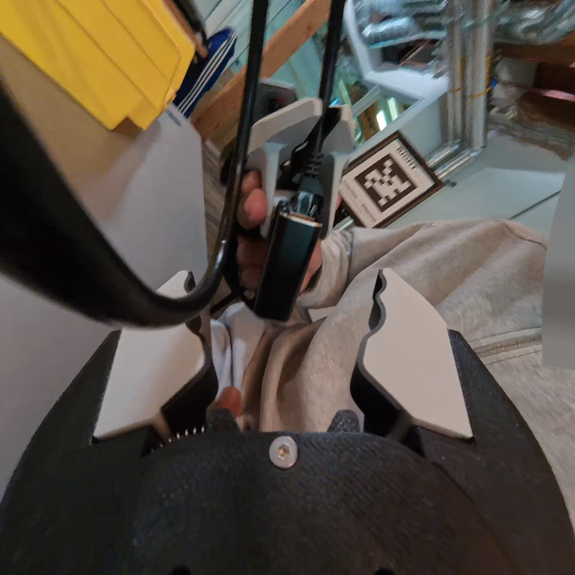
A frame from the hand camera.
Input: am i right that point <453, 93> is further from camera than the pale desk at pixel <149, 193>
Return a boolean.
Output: True
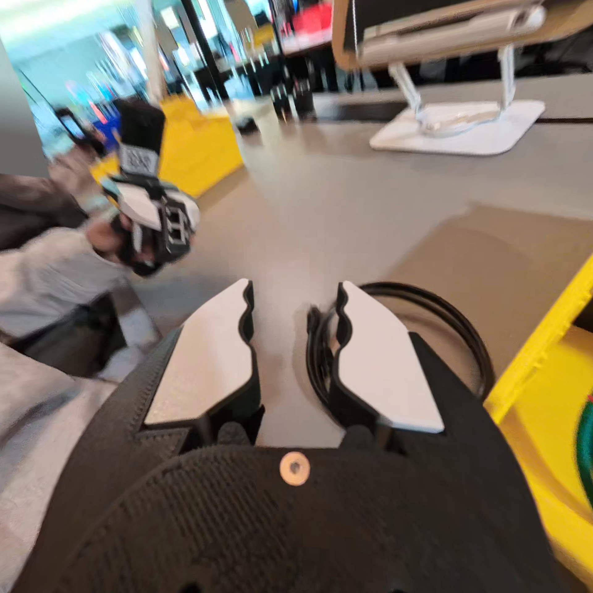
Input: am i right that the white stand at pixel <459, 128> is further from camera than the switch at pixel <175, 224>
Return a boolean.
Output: True
